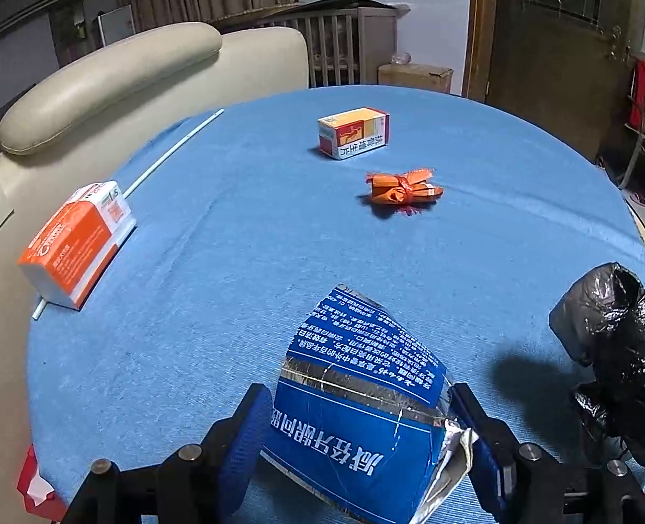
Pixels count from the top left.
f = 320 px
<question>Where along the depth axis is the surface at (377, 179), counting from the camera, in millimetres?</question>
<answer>Roughly 296 millimetres from the viewpoint.</answer>
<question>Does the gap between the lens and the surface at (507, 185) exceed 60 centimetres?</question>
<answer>No</answer>
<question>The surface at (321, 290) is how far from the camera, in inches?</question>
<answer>9.6 inches or so.</answer>
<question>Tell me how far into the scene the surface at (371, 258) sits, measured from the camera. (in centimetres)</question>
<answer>The camera is 26.2 centimetres from the surface at (371, 258).</answer>
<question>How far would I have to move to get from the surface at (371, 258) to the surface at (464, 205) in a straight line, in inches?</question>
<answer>Close to 5.0 inches.</answer>
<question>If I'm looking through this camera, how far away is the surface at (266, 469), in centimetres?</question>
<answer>Close to 15.2 centimetres.</answer>
